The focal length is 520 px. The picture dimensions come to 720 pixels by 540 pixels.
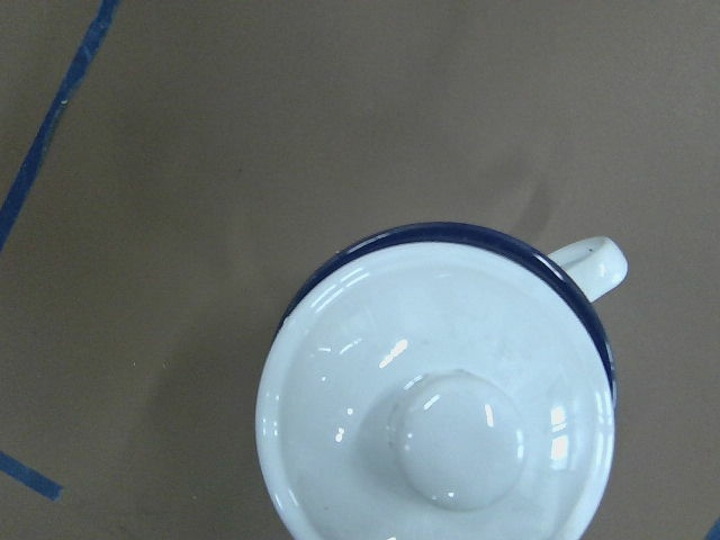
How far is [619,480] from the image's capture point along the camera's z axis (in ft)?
0.840

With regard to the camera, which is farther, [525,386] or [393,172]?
[393,172]

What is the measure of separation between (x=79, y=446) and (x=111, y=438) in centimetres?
1.8

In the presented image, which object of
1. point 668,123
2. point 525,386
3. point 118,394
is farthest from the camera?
point 118,394

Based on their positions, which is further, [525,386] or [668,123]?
[668,123]

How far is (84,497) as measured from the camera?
27.3 cm

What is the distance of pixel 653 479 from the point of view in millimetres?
255

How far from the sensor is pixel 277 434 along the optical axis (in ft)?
0.434

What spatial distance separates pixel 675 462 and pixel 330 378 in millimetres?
212

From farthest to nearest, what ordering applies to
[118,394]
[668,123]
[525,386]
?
1. [118,394]
2. [668,123]
3. [525,386]

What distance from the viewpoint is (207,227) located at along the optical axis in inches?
10.23

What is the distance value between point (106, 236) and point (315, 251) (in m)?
0.106

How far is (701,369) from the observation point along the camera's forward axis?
0.250m

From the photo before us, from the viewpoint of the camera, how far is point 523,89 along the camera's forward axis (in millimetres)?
246

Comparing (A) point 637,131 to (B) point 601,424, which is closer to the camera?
(B) point 601,424

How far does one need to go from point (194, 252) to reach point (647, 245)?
0.718 feet

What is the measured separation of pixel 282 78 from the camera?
25.3 cm

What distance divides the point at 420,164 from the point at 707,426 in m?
0.188

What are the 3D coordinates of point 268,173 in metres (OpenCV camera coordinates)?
(-0.045, -0.049, 0.256)

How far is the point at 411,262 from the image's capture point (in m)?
0.136

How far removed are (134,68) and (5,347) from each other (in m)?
0.158

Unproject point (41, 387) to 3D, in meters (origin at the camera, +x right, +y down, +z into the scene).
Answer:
(-0.166, 0.059, 0.271)

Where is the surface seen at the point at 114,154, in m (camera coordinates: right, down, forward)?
(-0.123, -0.059, 0.261)
